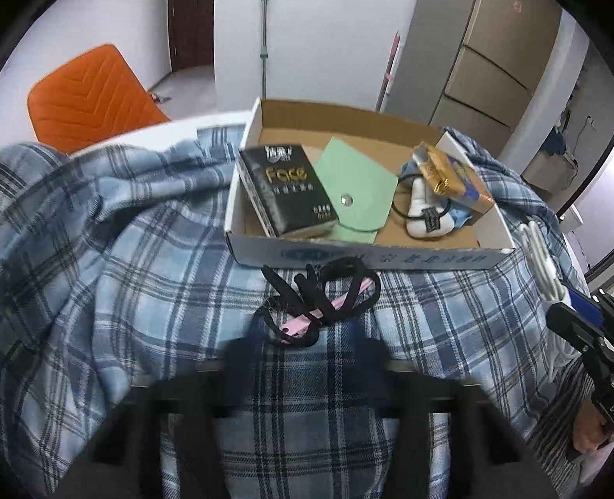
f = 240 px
Estimate depth: the pink strip @ (296, 326). Measure in centimeters.
13.1
Checking: how far is point (455, 308) from my camera right now? Measure in centimeters.
16.5
For point (136, 107) and the blue plaid shirt @ (110, 276), how much farther from the camera is the first? Measure in centimeters.
39.5
Is point (287, 364) nearer than 6 centimeters to the camera or not? (yes/no)
No.
Say the depth of point (125, 216). Measure in centimeters.
13.7
The pink strip @ (296, 326) to point (224, 307), how far? Measure in centimeters.
4.9
Find the depth of point (224, 307). Measure in centimeters.
14.4
Estimate depth: point (261, 259). Measure in centimeters.
15.0
